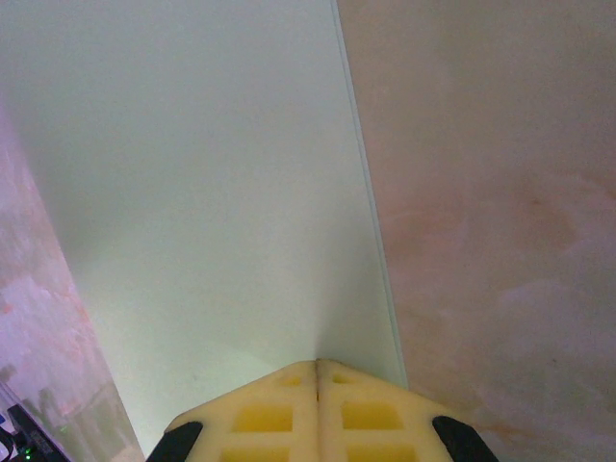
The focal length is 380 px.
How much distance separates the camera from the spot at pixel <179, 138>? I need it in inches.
Approximately 3.8 in.
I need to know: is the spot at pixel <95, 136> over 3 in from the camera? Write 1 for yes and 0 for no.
1
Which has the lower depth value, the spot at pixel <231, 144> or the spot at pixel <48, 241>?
The spot at pixel <231, 144>.
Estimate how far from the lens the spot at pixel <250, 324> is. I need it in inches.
Approximately 4.1 in.
